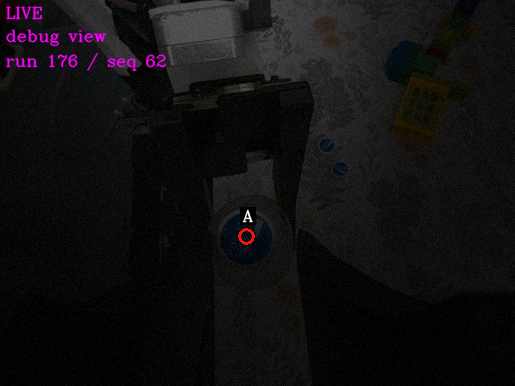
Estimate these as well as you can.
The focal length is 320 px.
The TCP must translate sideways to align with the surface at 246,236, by 0.4 cm left.
